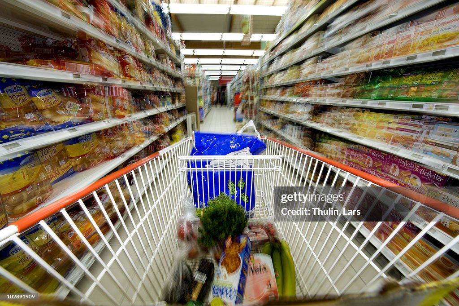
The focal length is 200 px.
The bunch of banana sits 58.0 centimeters from the camera.
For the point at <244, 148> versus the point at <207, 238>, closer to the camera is the point at <207, 238>.
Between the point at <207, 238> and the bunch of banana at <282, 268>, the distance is 25.3 centimeters.
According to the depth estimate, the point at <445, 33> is 59.7 centimeters from the camera.
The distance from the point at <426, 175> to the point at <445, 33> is 43.6 centimeters.
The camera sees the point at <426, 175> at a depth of 68.4 centimeters.
